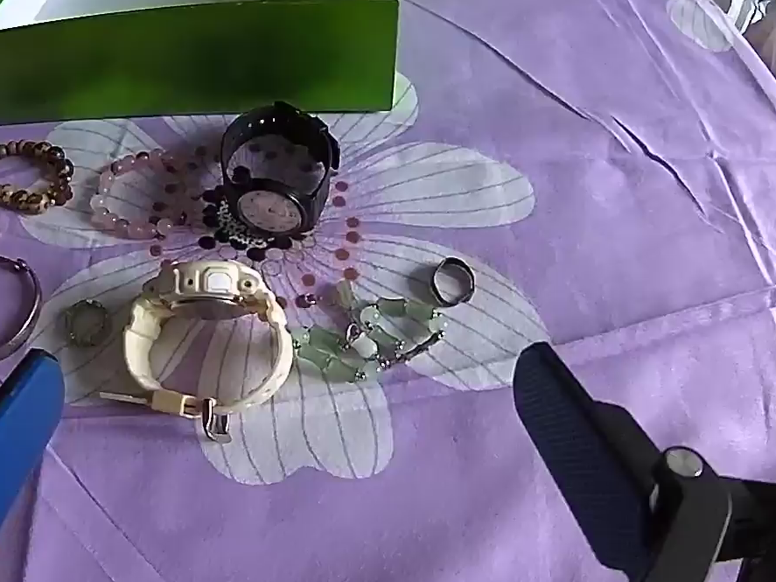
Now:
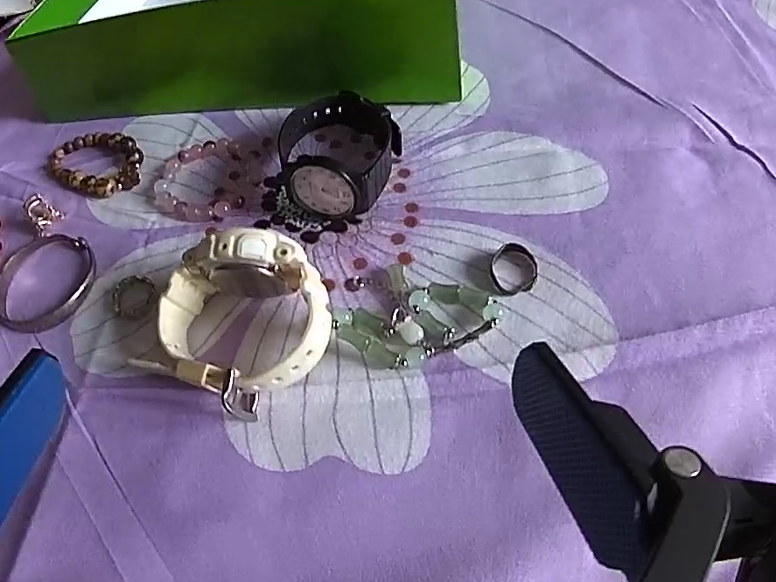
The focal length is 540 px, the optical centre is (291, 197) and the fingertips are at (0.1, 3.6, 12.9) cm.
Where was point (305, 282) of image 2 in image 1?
[272, 313]
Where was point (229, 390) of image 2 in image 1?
[209, 418]
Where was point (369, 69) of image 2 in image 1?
[300, 76]
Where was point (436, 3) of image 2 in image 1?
[377, 21]
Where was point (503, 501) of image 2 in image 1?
[466, 491]
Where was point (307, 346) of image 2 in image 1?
[278, 371]
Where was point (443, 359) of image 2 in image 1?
[397, 370]
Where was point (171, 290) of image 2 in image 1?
[134, 322]
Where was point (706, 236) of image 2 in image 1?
[626, 245]
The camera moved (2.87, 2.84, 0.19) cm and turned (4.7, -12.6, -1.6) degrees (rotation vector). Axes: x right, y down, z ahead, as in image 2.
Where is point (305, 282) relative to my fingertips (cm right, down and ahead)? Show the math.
Match in image 1: (272, 313)
Lens distortion: small
Corrected for the turn = (272, 313) rotated by (-4.7, 12.6, 1.6) degrees = (389, 364)
Parallax in x = 389 − 305 = 84 px
Pixels from centre = 389 − 291 = 98 px
Depth = (focal length × move right − pixels from centre × move ahead) / parallax = (540 × 2.87 − 98 × 0.19) / 84 = (1549.8 − 18.62) / 84 = 1531.18 / 84 = 18.2 cm
Right of the camera = (x − centre x) × depth / focal length = (305 − 291) × 18.2 / 540 = 0.5 cm
Down from the camera = (y − centre y) × depth / focal length = (282 − 197) × 18.2 / 540 = 2.9 cm
Offset = (right, down, depth) − fingertips = (0.5, 2.9, 18.2) − (0.1, 3.6, 12.9) = (0.4, -0.7, 5.3) cm
Between the fingers? no
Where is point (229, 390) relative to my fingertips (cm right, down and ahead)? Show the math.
Match in image 1: (209, 418)
Lens distortion: significant, but it mostly cancels in the depth
Corrected for the turn = (209, 418) rotated by (-4.7, 12.6, 1.6) degrees = (321, 468)
Parallax in x = 321 − 229 = 92 px
Pixels from centre = 321 − 291 = 30 px
Depth = (focal length × move right − pixels from centre × move ahead) / parallax = (540 × 2.87 − 30 × 0.19) / 92 = (1549.8 − 5.7) / 92 = 1544.1 / 92 = 16.8 cm
Right of the camera ≈ -2.0 cm
Down from the camera ≈ 6.3 cm
Offset = (right, down, depth) − fingertips = (-2.0, 6.3, 16.8) − (0.1, 3.6, 12.9) = (-2.1, 2.7, 3.9) cm
Between the fingers? no
